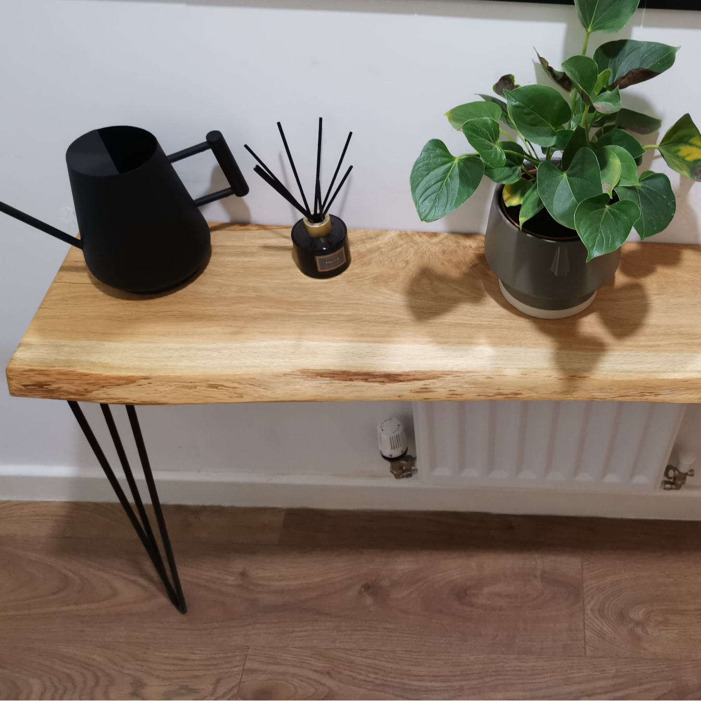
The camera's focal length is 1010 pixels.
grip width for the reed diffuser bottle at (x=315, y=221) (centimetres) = 6.3
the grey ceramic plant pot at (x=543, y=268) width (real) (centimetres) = 15.4
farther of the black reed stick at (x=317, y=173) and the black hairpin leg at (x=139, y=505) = black hairpin leg
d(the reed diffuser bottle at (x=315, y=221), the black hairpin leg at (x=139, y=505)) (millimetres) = 575
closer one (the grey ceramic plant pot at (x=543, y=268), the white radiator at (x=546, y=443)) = grey ceramic plant pot
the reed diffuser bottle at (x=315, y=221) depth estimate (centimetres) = 133.6
